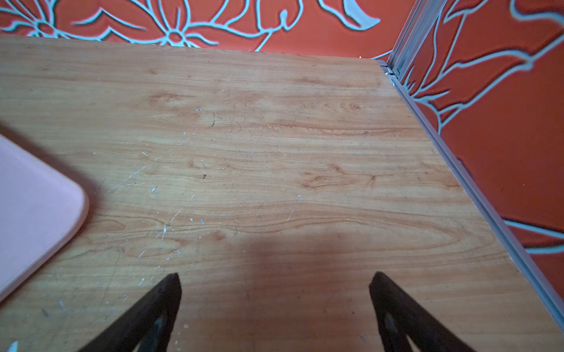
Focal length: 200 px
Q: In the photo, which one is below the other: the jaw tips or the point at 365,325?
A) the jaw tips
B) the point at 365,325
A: B)
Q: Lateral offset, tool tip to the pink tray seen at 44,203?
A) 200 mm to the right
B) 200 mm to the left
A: B)
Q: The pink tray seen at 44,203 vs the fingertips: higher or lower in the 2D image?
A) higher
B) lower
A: A)
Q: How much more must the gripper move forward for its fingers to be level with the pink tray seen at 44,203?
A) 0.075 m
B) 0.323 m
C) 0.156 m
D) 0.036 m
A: A)
